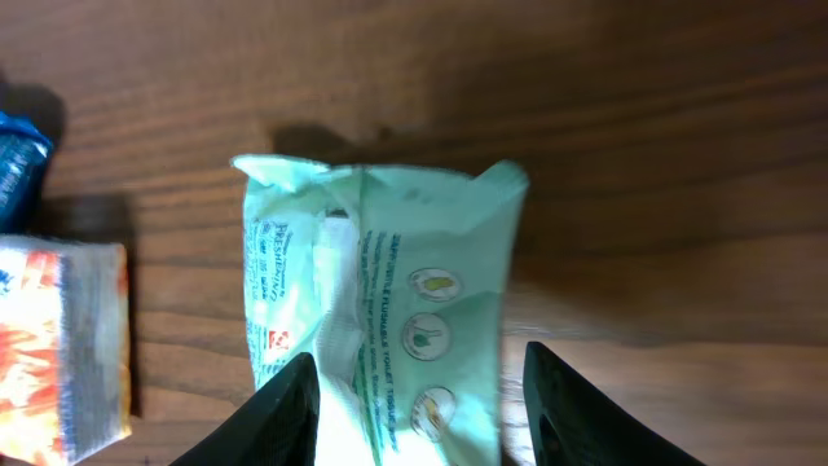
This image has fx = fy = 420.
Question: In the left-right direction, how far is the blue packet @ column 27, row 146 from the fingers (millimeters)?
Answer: Left: 138 millimeters.

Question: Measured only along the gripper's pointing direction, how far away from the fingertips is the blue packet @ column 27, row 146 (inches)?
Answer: 3.0 inches.

